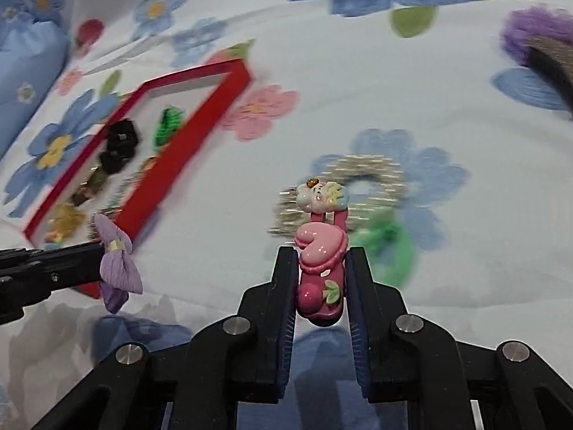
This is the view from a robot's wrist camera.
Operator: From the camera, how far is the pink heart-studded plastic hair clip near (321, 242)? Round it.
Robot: 12 cm.
